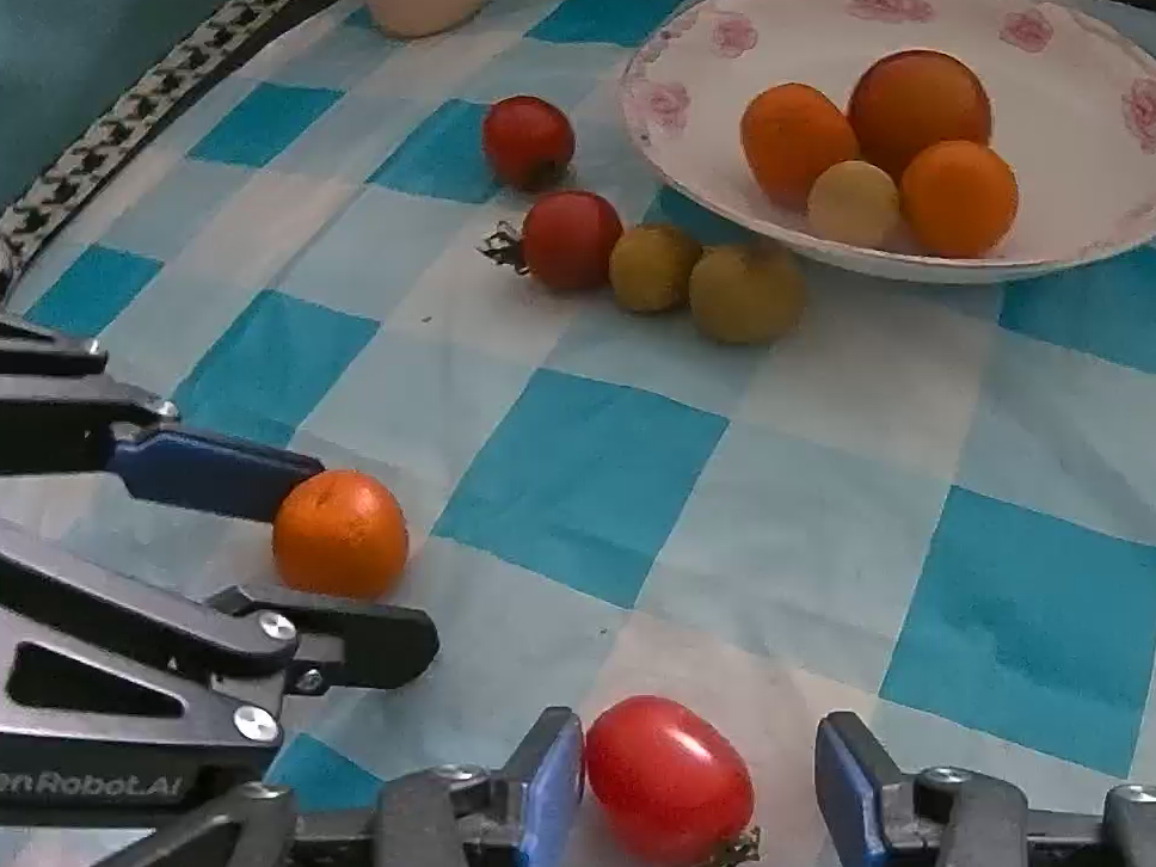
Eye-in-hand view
Query: For a two-finger grasp, how wide is the red tomato? Roughly is fine. Spell it out.
Result: Two centimetres
Query: how far away is the red tomato from the camera in this shot
Roughly is fine. Spell it out.
Result: Thirteen centimetres
